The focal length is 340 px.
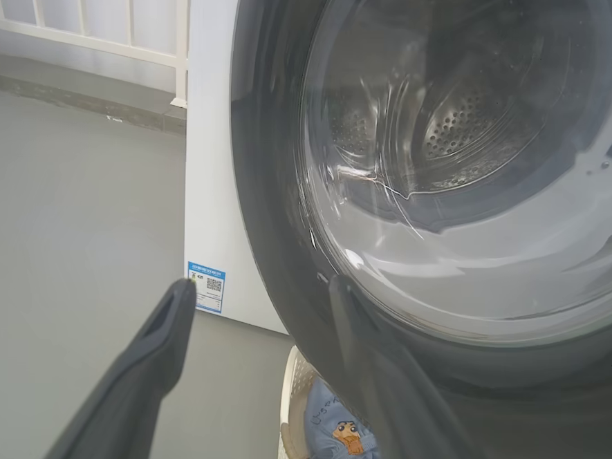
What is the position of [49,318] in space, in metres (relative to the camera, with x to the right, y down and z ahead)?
(-0.439, 0.153, 0.539)

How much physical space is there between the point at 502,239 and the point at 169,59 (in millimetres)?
1101

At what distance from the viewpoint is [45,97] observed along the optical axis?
1093mm

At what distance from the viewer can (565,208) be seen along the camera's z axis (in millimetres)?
424

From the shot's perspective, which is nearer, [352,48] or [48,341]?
[352,48]

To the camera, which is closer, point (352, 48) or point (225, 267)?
point (352, 48)

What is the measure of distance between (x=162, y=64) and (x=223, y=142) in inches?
35.53

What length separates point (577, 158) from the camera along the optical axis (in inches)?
15.41

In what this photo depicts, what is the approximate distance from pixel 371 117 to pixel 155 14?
0.981m

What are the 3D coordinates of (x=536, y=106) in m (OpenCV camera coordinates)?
(0.248, -0.133, 0.387)

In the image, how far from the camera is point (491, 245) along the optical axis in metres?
0.465

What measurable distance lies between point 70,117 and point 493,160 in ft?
4.226

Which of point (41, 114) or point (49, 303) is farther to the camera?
point (41, 114)

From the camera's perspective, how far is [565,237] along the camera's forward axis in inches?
17.10

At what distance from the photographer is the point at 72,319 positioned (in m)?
0.550

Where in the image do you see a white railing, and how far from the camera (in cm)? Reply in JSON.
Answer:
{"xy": [38, 19], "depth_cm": 102.8}

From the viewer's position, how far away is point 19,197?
739mm

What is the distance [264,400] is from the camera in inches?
20.92

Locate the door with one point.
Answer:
(274, 193)
